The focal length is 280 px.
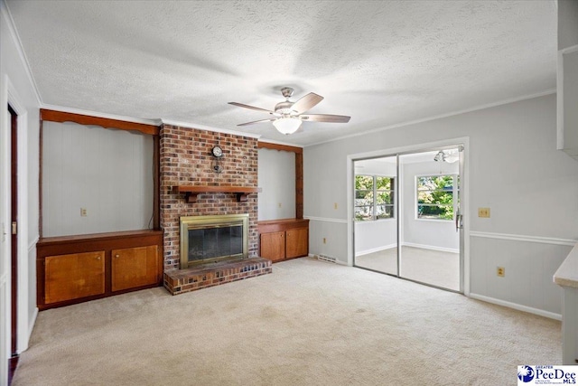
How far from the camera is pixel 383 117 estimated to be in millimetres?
3984

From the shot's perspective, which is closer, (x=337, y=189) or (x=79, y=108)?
(x=79, y=108)

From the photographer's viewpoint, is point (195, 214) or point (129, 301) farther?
point (195, 214)

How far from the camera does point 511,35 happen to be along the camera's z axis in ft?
6.35

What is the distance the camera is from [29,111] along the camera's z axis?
266 cm

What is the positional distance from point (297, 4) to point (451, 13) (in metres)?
0.94

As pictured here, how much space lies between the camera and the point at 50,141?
3664 millimetres

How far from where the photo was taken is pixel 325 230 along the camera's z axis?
5633 mm

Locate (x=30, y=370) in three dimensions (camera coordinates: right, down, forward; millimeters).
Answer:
(-1962, 1343, 2117)

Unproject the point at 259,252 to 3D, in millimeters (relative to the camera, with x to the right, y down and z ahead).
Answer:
(-543, 1102, 5160)

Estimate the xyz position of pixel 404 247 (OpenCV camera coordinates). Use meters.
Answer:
(2.72, 1.28, 6.59)

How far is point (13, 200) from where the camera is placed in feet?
7.55

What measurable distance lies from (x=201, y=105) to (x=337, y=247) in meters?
3.52

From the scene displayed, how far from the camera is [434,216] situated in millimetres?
6277

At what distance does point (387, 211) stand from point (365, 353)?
446 centimetres

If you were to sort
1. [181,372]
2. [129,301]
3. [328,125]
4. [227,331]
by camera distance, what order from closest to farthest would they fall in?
[181,372]
[227,331]
[129,301]
[328,125]

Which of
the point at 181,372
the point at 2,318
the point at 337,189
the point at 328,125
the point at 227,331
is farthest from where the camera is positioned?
the point at 337,189

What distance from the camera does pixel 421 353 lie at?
232cm

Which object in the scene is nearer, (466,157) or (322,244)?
(466,157)

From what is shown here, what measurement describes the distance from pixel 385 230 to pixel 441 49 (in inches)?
191

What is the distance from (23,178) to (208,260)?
8.37ft

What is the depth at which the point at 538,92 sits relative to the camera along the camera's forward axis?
9.95 ft

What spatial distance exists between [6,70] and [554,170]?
481 cm
